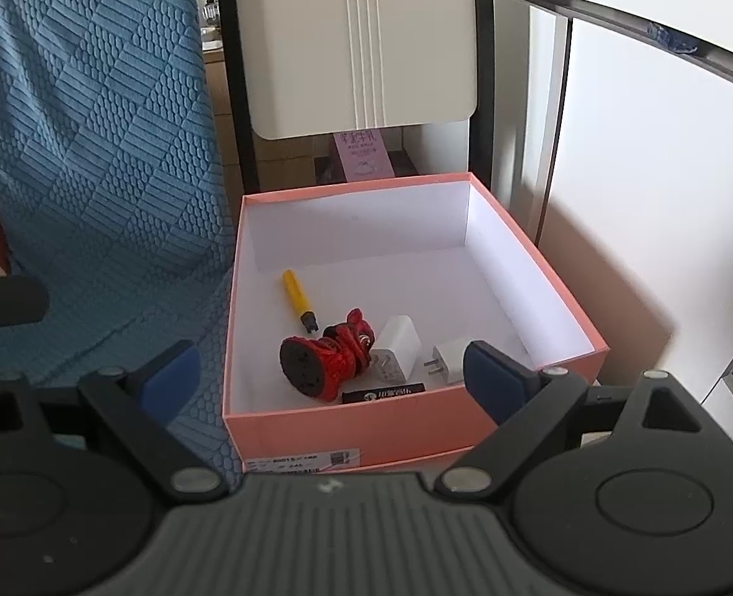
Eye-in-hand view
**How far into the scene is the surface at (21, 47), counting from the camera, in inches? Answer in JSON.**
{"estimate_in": 15.4}

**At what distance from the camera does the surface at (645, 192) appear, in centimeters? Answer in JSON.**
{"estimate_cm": 40.8}

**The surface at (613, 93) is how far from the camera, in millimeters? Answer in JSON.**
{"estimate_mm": 414}

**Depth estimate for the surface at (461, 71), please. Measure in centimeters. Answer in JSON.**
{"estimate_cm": 53.4}

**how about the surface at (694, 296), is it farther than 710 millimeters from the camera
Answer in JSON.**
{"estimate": false}

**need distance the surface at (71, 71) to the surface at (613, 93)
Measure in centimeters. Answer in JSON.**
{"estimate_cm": 64.4}

